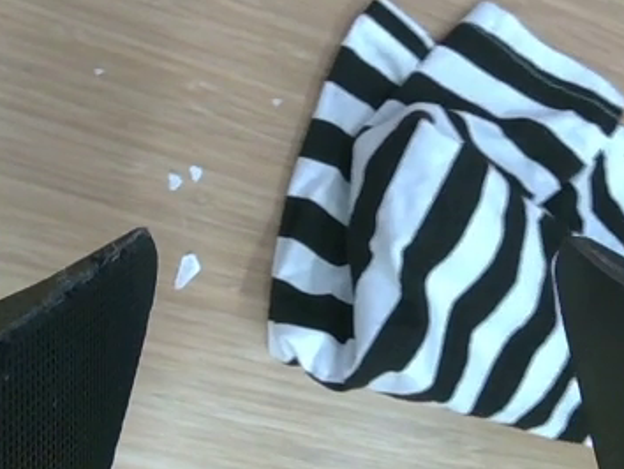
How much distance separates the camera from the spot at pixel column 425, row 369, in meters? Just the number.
0.294
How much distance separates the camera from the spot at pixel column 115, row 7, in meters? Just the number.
0.316
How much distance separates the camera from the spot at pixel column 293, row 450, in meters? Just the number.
0.339
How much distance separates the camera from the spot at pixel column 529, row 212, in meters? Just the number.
0.305
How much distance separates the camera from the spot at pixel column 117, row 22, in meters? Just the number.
0.317
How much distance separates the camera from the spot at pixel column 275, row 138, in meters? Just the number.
0.334
